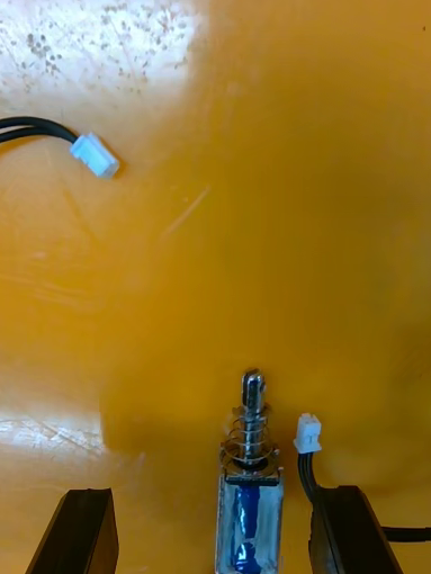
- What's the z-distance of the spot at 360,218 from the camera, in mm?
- 97mm
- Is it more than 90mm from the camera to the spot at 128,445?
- Yes
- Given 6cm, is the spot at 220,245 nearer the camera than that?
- No
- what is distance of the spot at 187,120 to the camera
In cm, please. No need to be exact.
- 9cm
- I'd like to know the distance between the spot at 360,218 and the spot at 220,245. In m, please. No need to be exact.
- 0.03m
